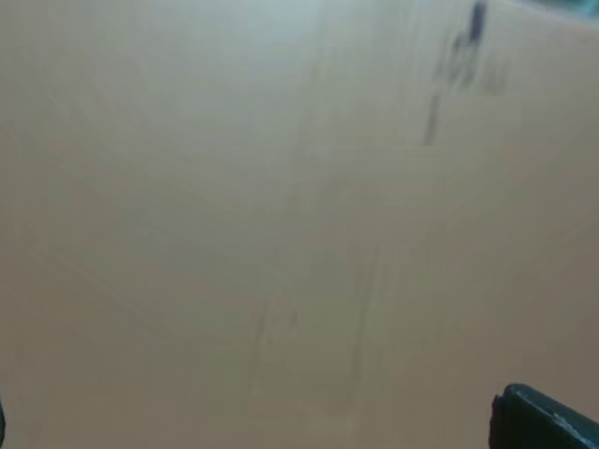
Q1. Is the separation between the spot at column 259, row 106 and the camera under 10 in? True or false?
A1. False.

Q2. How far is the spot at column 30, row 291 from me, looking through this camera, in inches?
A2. Maybe 16.0 in.

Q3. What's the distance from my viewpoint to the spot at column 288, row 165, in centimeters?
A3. I'd say 46.0 cm.

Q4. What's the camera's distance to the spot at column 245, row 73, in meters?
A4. 0.442 m.

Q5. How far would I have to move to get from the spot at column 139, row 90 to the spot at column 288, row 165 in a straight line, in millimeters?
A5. Around 145 mm, point to point.

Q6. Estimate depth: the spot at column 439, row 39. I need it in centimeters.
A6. The camera is 48.8 cm from the spot at column 439, row 39.

